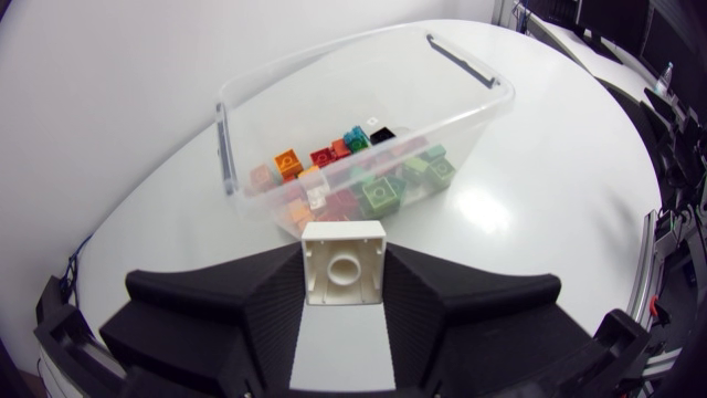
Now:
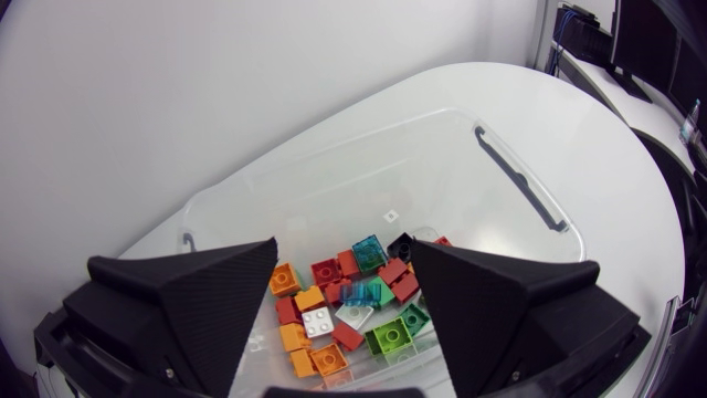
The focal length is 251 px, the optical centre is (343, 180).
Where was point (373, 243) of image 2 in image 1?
[359, 132]
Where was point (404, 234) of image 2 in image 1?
[384, 128]
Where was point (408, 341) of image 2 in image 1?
[393, 195]
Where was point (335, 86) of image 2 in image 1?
[320, 36]
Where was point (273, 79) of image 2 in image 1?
[270, 27]
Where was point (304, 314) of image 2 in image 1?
[307, 191]
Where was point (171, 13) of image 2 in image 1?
out of view
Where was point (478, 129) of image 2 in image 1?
[429, 36]
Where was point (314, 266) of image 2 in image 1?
[312, 155]
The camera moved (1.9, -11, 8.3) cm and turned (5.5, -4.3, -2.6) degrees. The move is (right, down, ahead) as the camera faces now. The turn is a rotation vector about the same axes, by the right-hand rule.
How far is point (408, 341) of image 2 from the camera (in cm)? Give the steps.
Same point in image 1: (393, 195)
Lens distortion: too large to triangulate
Depth by eye ~ 21.5 cm
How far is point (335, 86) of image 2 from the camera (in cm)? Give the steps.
Same point in image 1: (320, 36)
Lens distortion: too large to triangulate
Depth by eye ~ 51.1 cm
